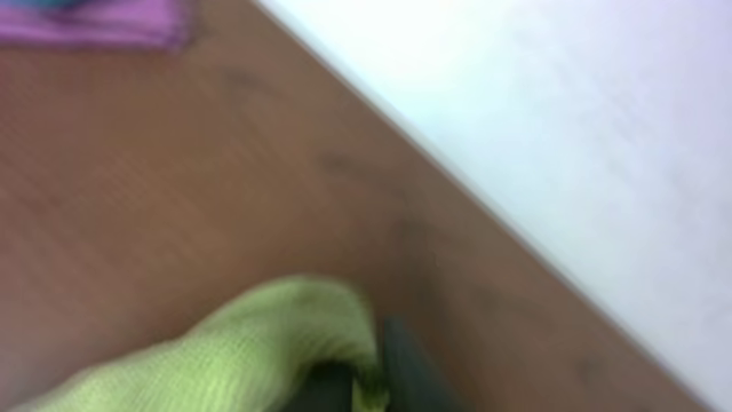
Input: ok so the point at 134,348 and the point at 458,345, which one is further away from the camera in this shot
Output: the point at 458,345
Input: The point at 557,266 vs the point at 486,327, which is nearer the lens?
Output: the point at 486,327
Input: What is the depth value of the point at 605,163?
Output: roughly 33.3 cm
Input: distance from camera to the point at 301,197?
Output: roughly 31.0 cm
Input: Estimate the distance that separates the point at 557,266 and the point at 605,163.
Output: roughly 14.1 cm
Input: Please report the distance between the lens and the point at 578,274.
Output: roughly 41.8 cm
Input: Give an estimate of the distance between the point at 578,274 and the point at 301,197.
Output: roughly 32.6 cm
